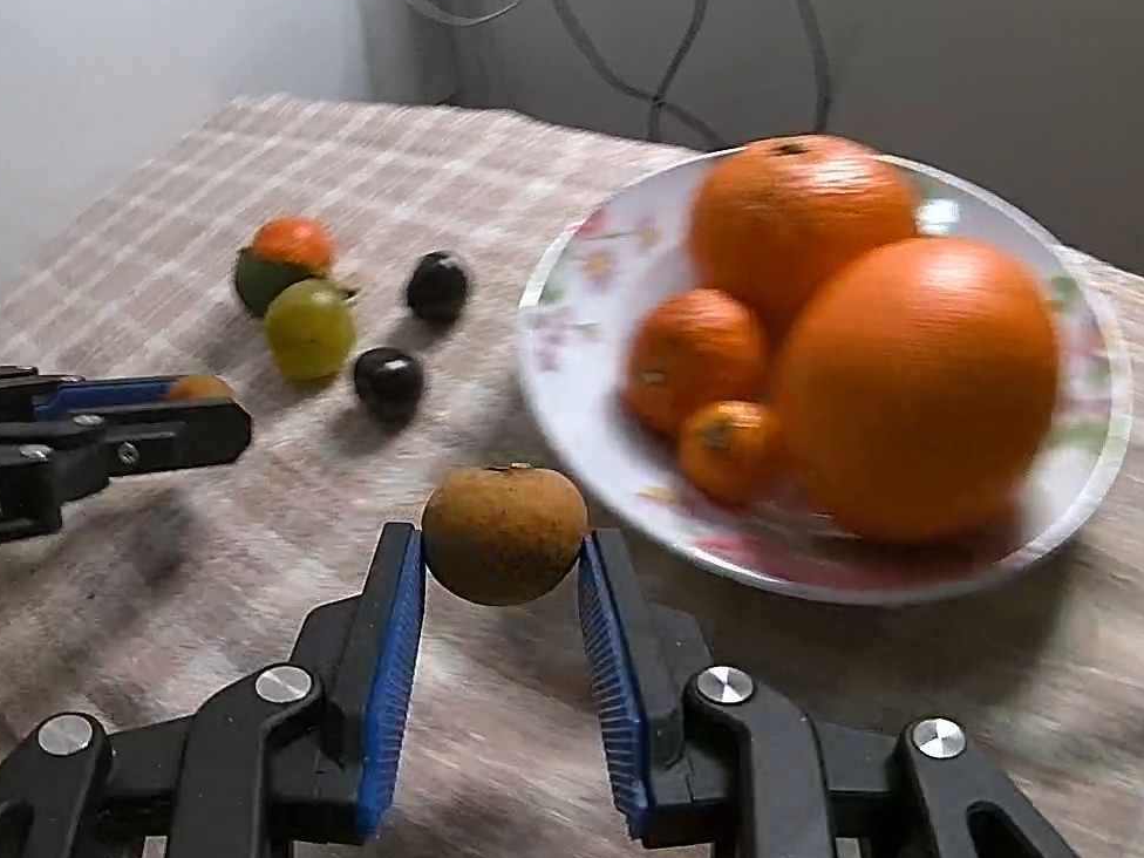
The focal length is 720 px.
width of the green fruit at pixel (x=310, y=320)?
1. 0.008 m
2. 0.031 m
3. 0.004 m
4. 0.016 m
2
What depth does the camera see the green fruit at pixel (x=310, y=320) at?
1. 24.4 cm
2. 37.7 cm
1
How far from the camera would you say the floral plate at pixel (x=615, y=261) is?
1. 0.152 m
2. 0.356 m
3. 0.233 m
3
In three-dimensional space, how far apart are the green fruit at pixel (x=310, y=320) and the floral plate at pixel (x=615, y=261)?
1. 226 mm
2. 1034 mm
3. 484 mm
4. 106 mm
4
